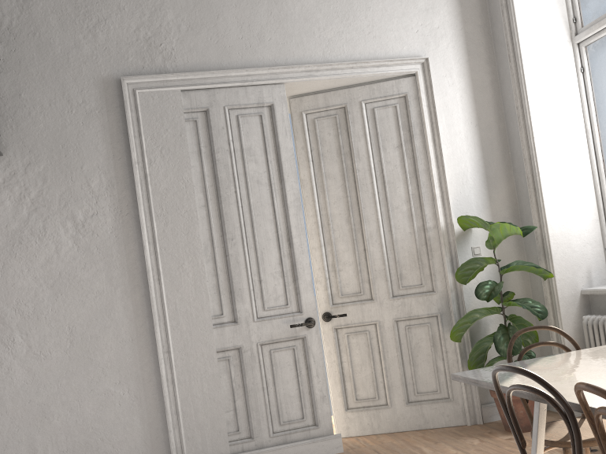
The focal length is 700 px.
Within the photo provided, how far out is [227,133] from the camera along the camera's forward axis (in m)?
5.23

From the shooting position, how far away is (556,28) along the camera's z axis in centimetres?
551

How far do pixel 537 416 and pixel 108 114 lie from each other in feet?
11.7

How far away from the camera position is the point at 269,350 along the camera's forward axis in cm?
516

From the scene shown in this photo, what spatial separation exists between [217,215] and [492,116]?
7.84 feet

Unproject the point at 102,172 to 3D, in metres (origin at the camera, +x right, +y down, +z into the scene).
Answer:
(-1.42, -0.38, 4.98)

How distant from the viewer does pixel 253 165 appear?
17.3 feet

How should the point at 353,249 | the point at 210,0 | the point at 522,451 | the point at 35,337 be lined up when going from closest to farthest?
the point at 522,451 < the point at 35,337 < the point at 210,0 < the point at 353,249

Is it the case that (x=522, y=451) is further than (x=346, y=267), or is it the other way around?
(x=346, y=267)

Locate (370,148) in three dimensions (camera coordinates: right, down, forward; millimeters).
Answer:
(547, -635, 5665)

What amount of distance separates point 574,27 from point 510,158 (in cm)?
111

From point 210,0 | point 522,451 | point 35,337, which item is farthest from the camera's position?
point 210,0

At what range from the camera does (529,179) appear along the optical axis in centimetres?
543

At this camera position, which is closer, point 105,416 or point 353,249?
point 105,416

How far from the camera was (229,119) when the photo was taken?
207 inches

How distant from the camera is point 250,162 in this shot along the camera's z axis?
5.27m

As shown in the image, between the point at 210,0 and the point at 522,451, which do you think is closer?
the point at 522,451

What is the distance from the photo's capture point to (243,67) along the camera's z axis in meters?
5.29

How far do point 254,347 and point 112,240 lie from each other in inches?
50.2

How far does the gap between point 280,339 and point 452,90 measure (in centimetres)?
243

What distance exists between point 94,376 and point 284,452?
57.4 inches

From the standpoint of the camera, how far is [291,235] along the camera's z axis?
526 cm

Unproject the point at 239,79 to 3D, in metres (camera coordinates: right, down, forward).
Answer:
(-0.47, -1.10, 5.27)
